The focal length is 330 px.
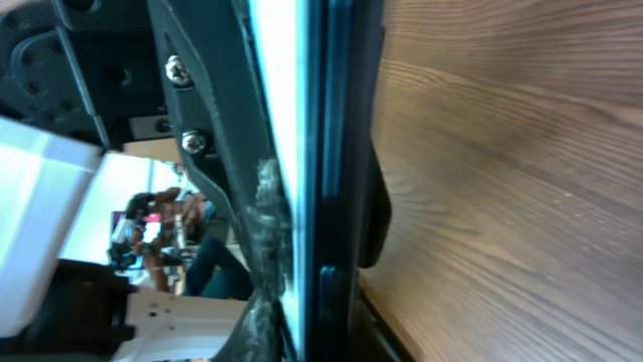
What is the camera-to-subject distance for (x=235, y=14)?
66mm

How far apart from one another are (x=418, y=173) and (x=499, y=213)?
0.132 metres

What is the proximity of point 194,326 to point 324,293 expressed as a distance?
0.351 metres

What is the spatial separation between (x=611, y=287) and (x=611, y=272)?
0.012 m

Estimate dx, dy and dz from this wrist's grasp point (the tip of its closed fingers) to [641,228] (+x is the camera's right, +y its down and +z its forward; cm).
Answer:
(25.2, 0.3, 15.7)

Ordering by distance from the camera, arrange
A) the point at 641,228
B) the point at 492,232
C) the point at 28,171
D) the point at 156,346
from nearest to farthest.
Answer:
the point at 28,171 < the point at 641,228 < the point at 156,346 < the point at 492,232

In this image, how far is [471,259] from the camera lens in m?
0.378

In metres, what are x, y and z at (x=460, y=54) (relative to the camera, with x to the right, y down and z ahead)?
(0.183, -0.160, 0.416)

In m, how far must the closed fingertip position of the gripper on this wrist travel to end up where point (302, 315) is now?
0.033

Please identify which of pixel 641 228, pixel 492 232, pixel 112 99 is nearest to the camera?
pixel 112 99

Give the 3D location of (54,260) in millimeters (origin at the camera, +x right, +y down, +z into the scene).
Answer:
(-183, 56, 223)

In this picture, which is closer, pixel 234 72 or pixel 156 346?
pixel 234 72

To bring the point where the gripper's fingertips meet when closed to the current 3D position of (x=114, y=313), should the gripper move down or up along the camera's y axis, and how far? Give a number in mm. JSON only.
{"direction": "down", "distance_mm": 97}

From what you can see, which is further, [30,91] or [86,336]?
[86,336]

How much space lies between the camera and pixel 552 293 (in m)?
0.301

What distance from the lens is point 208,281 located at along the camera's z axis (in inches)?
78.47

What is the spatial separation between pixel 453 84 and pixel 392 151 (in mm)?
135

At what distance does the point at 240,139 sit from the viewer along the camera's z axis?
69 mm

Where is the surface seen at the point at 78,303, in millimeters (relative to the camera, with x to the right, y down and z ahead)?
(-217, 112, 293)

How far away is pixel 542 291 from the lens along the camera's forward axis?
0.309 meters

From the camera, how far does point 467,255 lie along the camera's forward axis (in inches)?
15.05

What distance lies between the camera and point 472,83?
39.7 centimetres

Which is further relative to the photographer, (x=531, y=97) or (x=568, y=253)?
(x=531, y=97)

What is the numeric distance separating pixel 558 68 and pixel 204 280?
206.0 centimetres

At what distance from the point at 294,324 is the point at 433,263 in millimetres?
401

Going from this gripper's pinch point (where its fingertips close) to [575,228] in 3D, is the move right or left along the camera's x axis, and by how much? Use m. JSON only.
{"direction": "right", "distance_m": 0.231}

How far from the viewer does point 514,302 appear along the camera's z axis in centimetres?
33.0
